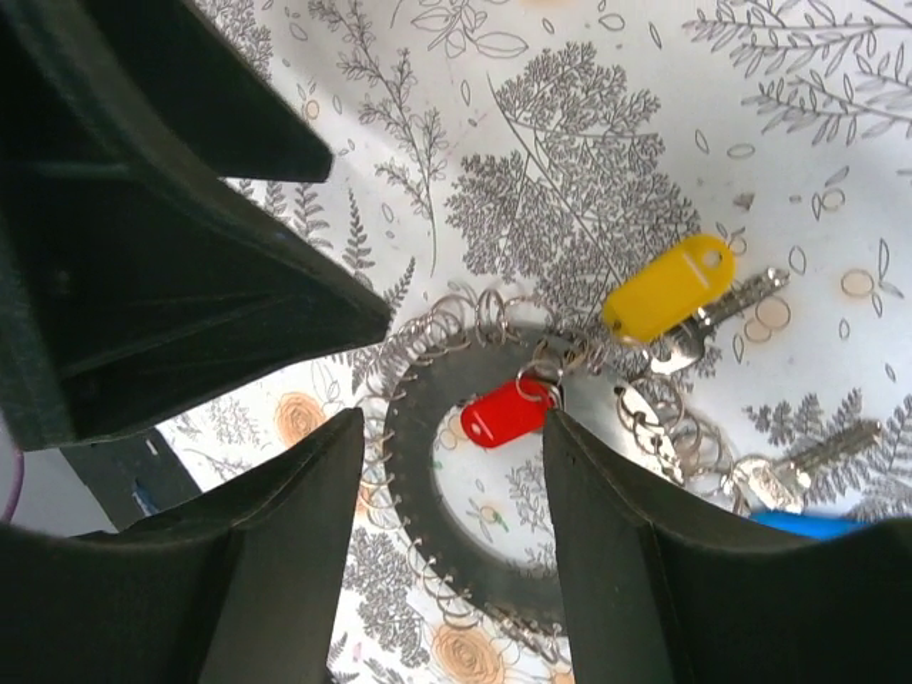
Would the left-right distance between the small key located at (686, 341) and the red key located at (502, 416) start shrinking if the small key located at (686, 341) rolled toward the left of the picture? yes
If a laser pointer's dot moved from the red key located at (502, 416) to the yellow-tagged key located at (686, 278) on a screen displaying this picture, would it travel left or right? right
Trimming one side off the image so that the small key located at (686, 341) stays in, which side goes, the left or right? left
